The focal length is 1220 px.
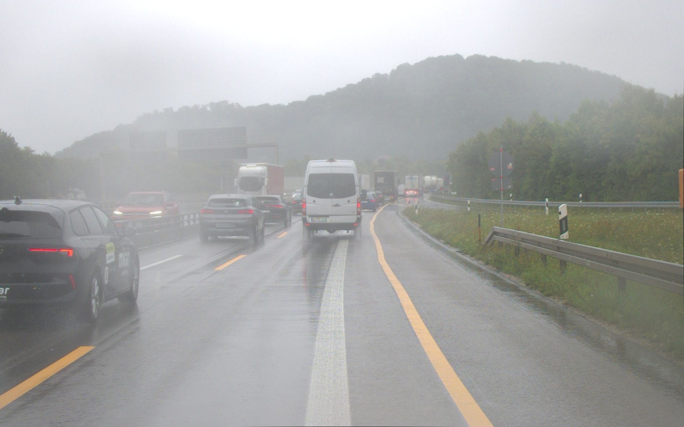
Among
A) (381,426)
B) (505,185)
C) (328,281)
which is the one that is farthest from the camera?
(328,281)

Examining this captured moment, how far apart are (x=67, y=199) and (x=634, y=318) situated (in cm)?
670

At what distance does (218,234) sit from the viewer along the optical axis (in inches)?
1480

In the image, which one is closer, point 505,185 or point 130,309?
point 130,309

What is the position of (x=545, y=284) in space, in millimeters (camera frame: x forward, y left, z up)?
(19554, -3297, -1193)

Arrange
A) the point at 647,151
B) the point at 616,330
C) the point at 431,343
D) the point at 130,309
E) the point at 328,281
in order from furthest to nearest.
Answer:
the point at 647,151
the point at 328,281
the point at 130,309
the point at 616,330
the point at 431,343

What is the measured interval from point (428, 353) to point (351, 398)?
9.11 feet

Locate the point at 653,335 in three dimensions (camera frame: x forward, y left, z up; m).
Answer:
(13.34, -3.42, -1.37)

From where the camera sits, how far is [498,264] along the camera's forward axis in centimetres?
2648

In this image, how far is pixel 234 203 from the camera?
38057mm

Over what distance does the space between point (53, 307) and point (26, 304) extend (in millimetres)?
283

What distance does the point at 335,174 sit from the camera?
39642 mm

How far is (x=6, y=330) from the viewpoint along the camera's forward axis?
1276 centimetres

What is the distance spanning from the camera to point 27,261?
12.8 m

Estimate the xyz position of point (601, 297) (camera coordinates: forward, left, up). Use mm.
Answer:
(16540, -3542, -1187)

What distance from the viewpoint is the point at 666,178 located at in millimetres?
77916

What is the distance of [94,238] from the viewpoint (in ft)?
42.7

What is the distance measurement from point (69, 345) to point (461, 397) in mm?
5071

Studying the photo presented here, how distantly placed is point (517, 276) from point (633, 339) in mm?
9432

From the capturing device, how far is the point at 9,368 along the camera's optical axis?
12766 mm

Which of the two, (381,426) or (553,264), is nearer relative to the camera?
(381,426)

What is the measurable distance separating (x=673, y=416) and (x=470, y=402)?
1442 millimetres

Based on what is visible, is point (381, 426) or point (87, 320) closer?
point (381, 426)
